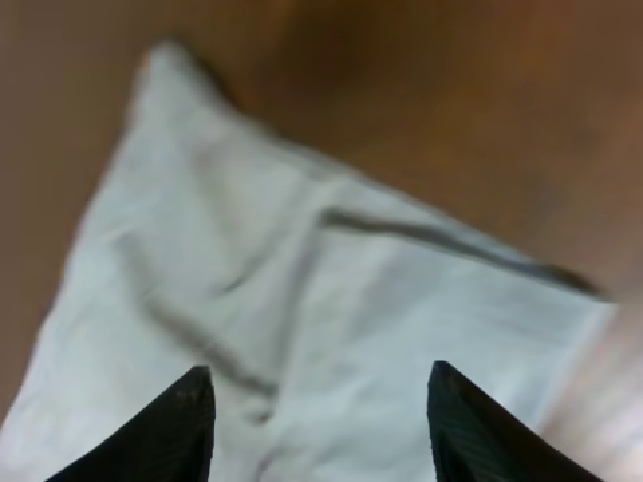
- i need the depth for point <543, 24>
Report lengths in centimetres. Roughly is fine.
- Looks like 20 cm.
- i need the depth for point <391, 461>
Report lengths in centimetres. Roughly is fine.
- Looks like 26 cm.
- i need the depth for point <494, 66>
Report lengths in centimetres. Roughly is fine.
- Looks like 21 cm.
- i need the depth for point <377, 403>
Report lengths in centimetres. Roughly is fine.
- Looks like 25 cm.
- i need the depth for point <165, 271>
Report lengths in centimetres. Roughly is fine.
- Looks like 30 cm.
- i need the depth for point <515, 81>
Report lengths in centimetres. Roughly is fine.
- Looks like 21 cm.
